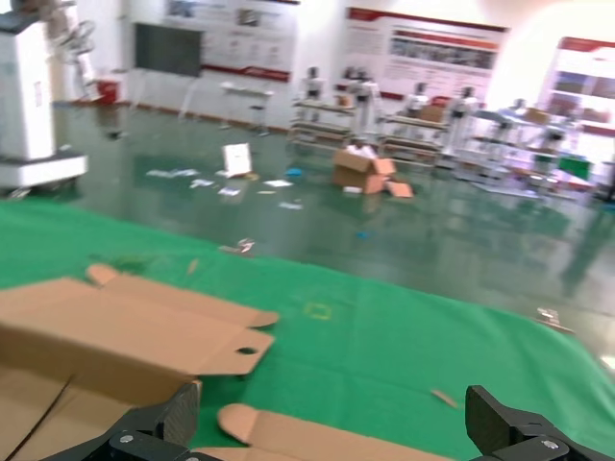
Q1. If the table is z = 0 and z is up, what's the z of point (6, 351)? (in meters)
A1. around 0.024 m

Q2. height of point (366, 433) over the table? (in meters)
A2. around 0.000 m

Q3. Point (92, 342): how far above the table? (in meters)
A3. around 0.050 m

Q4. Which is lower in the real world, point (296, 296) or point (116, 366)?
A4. point (296, 296)

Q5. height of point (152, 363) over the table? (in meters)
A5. around 0.050 m

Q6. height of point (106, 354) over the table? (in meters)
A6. around 0.049 m

